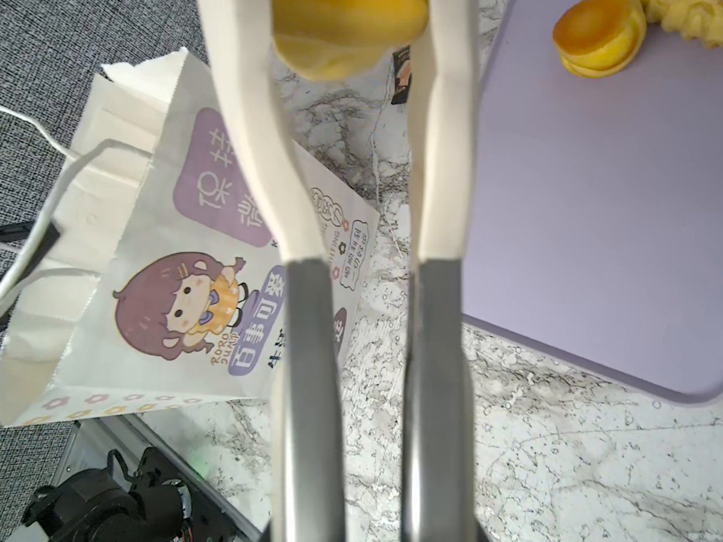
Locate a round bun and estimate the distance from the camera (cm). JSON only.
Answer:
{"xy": [599, 32], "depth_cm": 33.9}

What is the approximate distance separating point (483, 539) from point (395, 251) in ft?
1.32

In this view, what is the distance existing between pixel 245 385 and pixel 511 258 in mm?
268

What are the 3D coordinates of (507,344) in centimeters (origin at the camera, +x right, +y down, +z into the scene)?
(13.6, 6.4, 37.3)

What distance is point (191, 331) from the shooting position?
29.6 cm

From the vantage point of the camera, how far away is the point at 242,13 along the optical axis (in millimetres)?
66

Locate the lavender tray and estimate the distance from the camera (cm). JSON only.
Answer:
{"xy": [628, 201], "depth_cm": 34.4}

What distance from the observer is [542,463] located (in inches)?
13.23

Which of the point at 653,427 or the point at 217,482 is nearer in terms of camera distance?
the point at 653,427

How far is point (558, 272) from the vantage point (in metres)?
0.36

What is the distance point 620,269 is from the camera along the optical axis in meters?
0.34

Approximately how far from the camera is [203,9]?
6.9cm

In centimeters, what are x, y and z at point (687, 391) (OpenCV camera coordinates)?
(24.5, 8.5, 29.4)

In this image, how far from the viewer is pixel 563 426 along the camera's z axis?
334 mm

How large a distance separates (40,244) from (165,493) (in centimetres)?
33.8

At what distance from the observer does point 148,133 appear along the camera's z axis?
333 millimetres

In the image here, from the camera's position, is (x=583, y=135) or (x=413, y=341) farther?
(x=583, y=135)

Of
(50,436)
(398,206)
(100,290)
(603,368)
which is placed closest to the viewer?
(100,290)

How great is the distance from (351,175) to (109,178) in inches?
10.92
